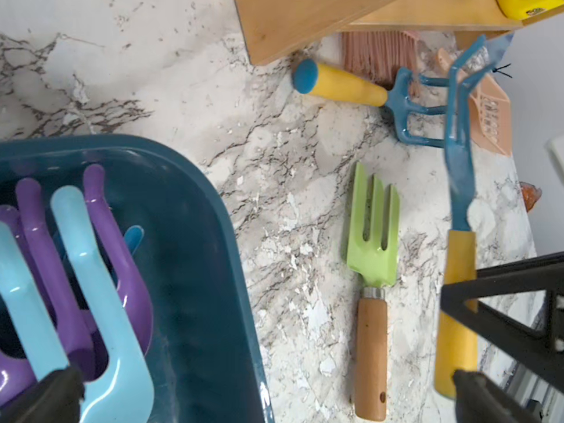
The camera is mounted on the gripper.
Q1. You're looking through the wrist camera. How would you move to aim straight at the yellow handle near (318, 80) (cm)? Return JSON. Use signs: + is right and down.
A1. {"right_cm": 4.1, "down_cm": -1.0}

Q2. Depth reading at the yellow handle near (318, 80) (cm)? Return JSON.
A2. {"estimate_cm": 29.3}

